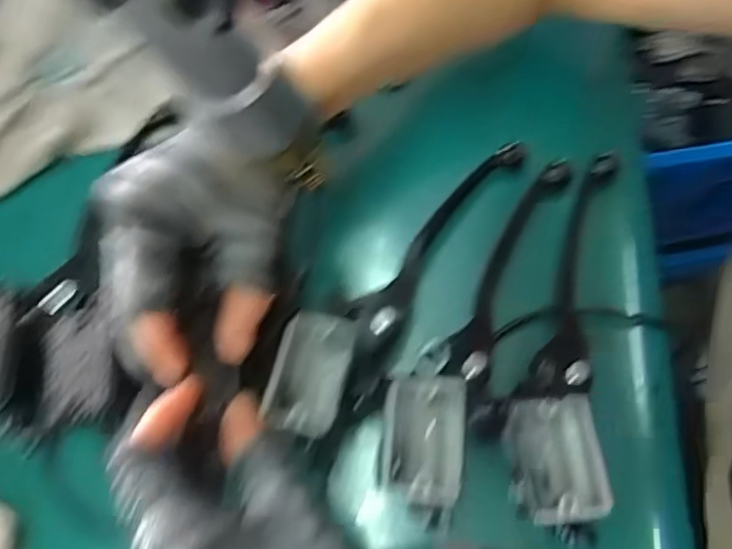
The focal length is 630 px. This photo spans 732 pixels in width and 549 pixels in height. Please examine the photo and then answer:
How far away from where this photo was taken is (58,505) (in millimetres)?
350

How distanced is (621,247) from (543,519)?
198 mm

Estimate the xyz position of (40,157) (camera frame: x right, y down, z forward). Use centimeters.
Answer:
(-21.1, -7.6, 41.2)

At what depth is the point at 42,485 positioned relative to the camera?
1.161ft

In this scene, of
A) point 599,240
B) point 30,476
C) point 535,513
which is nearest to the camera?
point 535,513

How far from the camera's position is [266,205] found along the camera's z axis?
292 millimetres

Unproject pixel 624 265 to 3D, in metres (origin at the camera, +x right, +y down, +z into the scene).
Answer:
(0.169, -0.006, 0.404)

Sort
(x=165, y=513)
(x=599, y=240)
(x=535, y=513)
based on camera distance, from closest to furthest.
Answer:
(x=165, y=513), (x=535, y=513), (x=599, y=240)

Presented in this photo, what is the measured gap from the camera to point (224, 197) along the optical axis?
0.281m

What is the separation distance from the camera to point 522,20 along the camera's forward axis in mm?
357

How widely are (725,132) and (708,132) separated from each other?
1.9 cm

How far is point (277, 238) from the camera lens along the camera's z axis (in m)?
0.294

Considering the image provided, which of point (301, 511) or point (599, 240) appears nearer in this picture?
point (301, 511)

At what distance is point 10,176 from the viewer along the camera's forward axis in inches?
16.07

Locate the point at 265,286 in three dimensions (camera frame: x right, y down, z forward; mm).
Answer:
(-47, 5, 292)

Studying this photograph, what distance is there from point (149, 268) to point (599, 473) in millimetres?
218

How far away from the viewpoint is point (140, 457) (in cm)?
25.5

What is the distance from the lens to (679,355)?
1.370ft

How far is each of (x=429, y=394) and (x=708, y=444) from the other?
226 mm

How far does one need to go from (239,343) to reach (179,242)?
5.4cm

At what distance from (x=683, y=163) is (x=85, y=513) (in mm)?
577

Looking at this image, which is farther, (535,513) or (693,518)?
(693,518)

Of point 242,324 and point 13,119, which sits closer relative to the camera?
point 242,324
